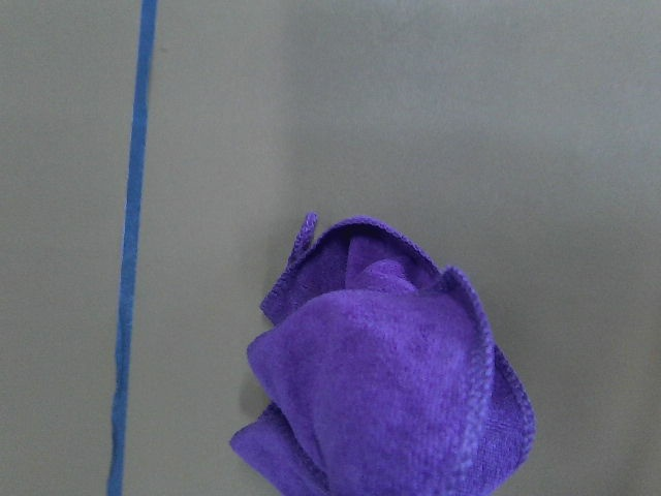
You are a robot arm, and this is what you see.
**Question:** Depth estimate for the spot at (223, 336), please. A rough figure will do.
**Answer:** roughly 28 cm

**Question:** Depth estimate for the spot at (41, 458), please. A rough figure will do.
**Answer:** roughly 30 cm

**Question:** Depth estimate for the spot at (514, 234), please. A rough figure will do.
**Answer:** roughly 26 cm

